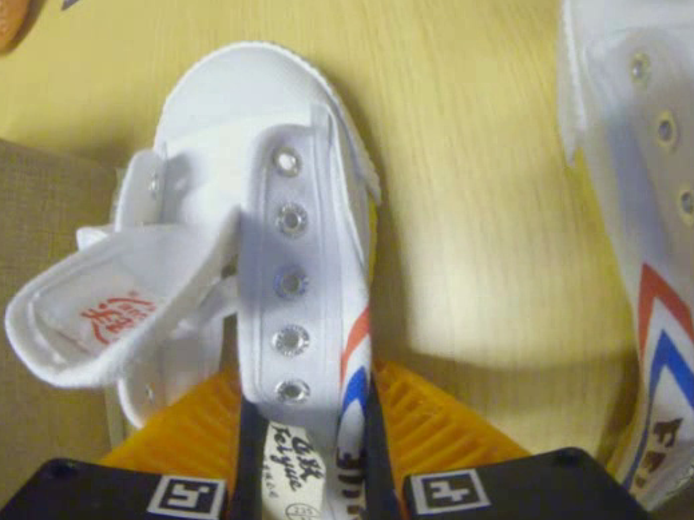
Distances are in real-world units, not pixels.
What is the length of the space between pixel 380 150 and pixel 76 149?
211 mm

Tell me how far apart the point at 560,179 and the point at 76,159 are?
22.8 cm

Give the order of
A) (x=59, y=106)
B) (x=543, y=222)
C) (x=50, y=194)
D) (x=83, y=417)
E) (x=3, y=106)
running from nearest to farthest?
(x=543, y=222)
(x=50, y=194)
(x=83, y=417)
(x=59, y=106)
(x=3, y=106)

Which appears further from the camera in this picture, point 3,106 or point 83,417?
point 3,106

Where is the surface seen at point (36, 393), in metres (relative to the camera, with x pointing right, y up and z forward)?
(-0.152, -0.086, 0.172)

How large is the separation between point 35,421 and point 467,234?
23.1 cm

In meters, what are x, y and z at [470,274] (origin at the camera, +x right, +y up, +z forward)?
(0.047, -0.007, 0.165)

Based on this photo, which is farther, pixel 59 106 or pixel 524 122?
pixel 59 106

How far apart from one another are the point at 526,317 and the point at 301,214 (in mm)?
97

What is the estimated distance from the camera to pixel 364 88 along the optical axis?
176 millimetres

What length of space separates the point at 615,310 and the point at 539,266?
3.7 centimetres

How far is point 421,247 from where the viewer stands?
0.171 meters

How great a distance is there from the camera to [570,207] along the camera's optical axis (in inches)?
5.88

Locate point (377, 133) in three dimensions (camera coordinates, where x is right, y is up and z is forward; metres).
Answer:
(0.013, 0.060, 0.175)

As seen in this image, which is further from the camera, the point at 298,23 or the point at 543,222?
the point at 298,23

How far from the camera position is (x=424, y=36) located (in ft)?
0.540

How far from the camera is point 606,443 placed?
14.3 centimetres

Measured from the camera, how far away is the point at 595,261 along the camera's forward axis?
0.146 meters

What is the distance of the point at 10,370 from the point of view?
15.7 cm

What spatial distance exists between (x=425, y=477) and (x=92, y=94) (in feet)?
1.002

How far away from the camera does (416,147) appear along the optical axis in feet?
0.557

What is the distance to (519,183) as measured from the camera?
0.157 meters

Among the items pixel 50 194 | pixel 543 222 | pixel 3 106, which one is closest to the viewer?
pixel 543 222
